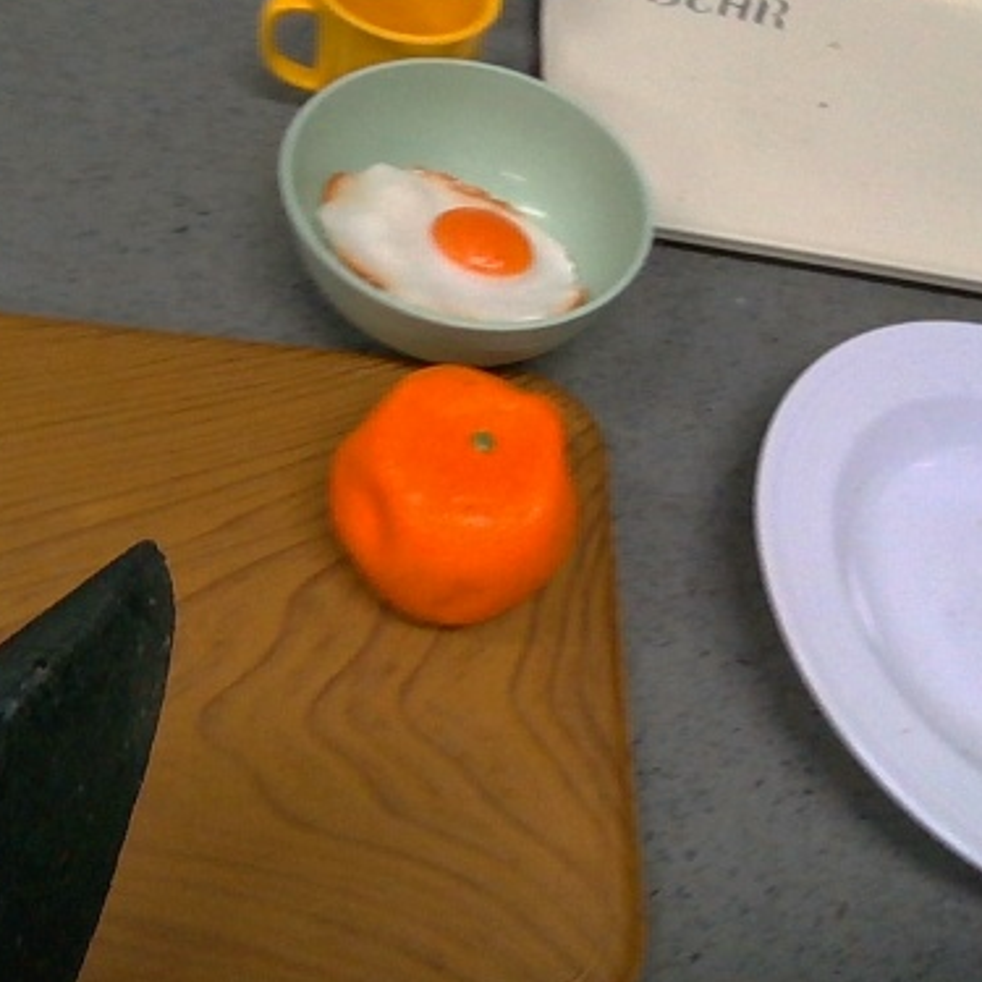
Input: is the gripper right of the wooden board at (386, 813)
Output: yep
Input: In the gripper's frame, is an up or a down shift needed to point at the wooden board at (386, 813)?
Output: down
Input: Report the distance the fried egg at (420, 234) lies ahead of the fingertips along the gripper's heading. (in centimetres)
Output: 28.9 cm
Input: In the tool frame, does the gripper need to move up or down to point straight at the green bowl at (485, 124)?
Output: down
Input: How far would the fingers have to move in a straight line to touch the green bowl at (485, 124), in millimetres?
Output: 342 mm
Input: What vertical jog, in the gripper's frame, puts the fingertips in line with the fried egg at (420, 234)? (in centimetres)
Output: 7.6 cm down
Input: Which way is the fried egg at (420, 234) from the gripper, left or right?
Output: left
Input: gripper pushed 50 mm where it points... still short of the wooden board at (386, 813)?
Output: yep
